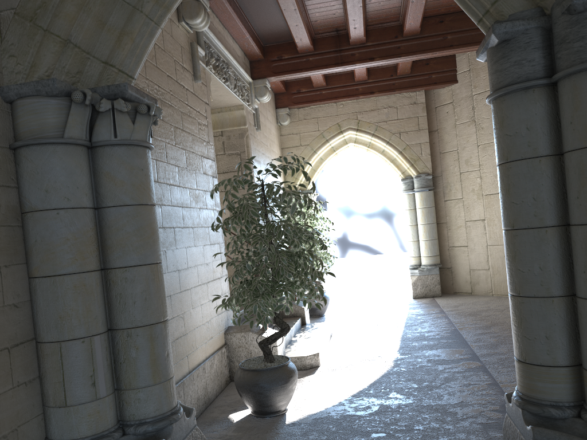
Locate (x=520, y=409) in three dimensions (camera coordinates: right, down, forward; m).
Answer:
(0.80, 0.58, 1.78)

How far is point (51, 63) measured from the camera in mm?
1799

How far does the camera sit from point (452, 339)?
465cm

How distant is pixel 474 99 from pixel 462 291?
2638 mm

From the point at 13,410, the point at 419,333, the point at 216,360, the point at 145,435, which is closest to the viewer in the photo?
the point at 13,410

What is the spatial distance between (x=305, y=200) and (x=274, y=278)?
0.63m

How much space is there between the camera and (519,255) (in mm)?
1735

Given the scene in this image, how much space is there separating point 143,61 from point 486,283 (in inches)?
237

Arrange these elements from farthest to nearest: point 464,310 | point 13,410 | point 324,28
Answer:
point 464,310, point 324,28, point 13,410

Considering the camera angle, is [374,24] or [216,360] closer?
[216,360]

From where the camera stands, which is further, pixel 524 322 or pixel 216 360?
pixel 216 360

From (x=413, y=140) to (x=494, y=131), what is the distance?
562cm

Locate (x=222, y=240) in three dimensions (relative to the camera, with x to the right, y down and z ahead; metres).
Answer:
(-0.59, -0.03, 4.21)

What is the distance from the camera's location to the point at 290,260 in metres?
3.08

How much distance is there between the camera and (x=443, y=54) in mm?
5703

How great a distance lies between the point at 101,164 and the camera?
6.25 feet

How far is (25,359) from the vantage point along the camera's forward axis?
1781 millimetres

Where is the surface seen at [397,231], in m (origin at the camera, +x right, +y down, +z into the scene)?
(1.87, -0.22, 9.14)

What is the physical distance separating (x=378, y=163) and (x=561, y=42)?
301 inches

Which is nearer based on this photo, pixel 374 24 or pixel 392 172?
pixel 374 24

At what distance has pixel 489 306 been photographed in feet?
20.1

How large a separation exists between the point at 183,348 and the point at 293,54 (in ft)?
12.9

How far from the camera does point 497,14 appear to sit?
1.70m
